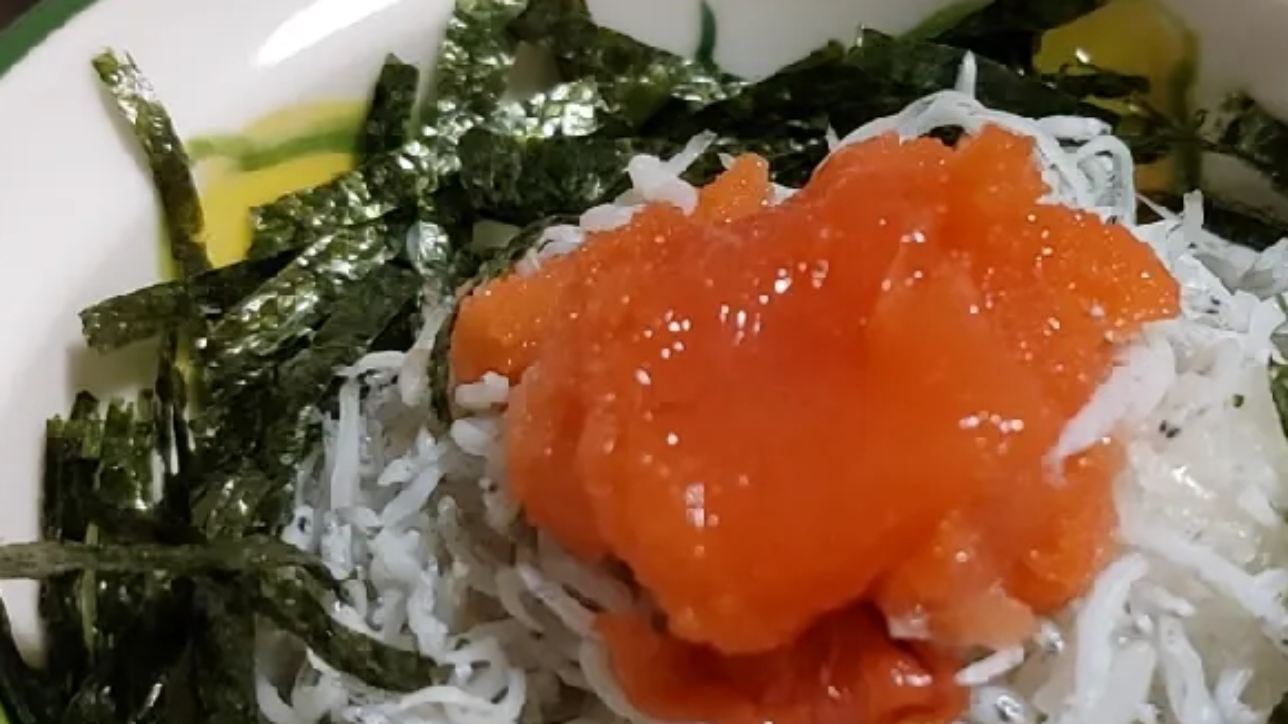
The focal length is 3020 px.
**Question:** What's the grasp width for the orange cod roe?
**Answer:** 4.9 centimeters

